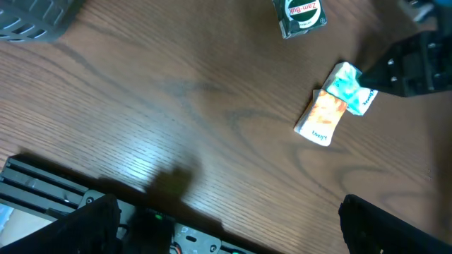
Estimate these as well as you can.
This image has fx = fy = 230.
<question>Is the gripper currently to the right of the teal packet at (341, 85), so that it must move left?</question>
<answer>Nope</answer>
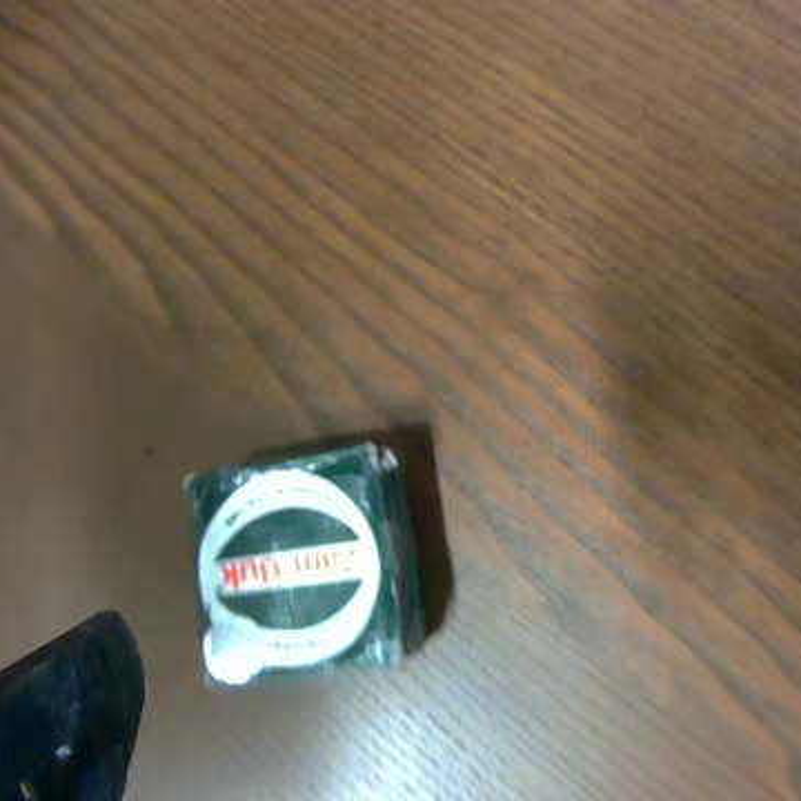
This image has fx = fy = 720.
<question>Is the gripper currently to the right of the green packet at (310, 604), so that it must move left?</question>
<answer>Yep</answer>
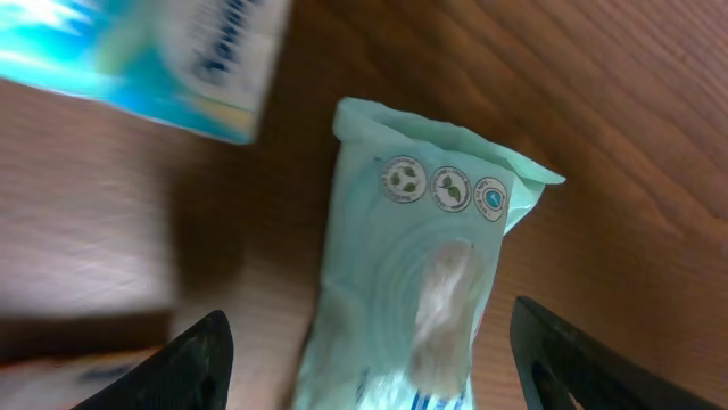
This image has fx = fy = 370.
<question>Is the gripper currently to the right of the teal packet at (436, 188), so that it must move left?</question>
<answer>Nope</answer>
